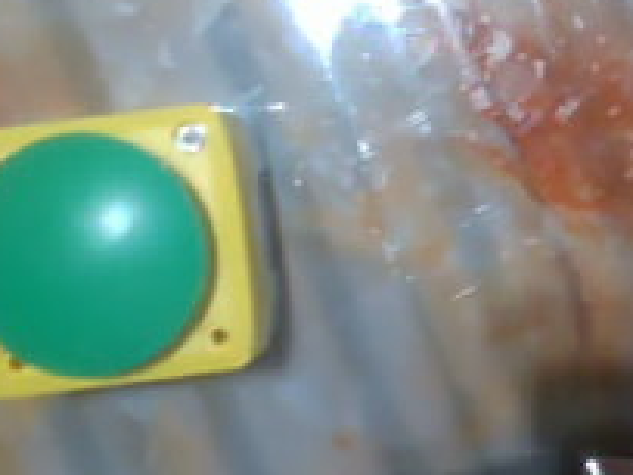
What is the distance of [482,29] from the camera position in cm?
42.0

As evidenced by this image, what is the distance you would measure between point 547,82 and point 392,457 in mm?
124

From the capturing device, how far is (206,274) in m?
0.348

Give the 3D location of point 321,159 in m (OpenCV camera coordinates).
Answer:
(0.001, -0.024, 0.428)

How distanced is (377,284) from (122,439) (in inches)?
3.62

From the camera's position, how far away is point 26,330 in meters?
0.348

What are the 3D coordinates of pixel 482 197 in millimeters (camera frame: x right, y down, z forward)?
(51, -12, 424)

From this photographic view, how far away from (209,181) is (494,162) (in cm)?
10.2

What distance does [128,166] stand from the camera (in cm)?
34.6

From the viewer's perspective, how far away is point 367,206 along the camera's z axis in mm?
428

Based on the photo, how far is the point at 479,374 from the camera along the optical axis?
42.9cm

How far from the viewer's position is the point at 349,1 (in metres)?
0.423

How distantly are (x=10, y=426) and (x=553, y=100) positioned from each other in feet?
0.638

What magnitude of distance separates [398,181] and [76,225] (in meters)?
0.117

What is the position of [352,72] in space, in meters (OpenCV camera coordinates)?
(0.011, -0.050, 0.425)

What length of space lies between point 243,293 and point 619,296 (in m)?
0.124

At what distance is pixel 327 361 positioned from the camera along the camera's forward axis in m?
0.433

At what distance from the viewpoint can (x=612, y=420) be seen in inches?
16.77
